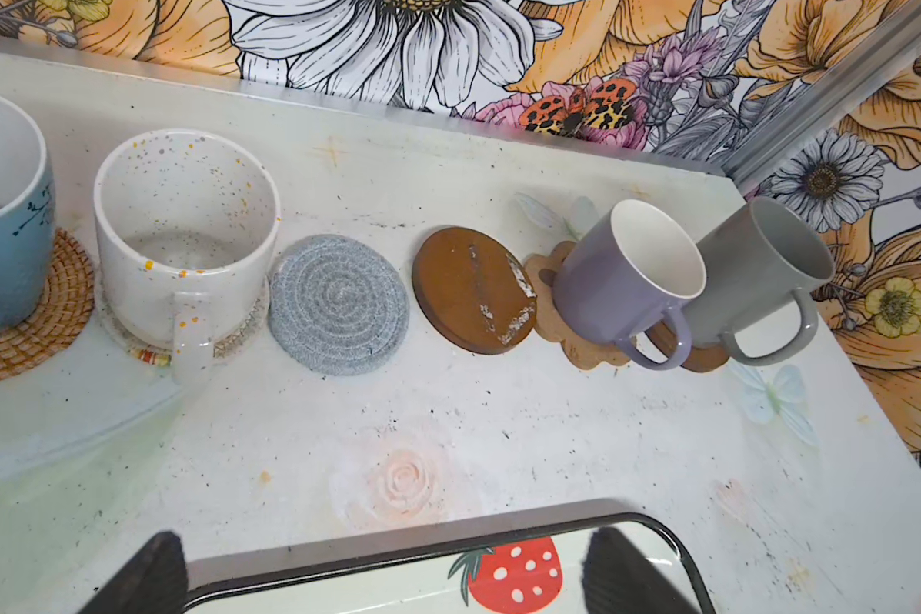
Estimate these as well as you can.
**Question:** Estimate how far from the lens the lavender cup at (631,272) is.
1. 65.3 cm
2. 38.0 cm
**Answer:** 2.

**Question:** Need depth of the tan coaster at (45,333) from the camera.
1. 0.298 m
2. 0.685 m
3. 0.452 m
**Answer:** 1.

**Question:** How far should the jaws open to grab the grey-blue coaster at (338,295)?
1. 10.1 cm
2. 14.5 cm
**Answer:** 1.

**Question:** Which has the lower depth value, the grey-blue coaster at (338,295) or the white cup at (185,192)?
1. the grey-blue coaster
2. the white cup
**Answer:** 2.

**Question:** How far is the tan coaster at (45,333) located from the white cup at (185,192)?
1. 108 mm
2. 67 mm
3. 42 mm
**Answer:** 1.

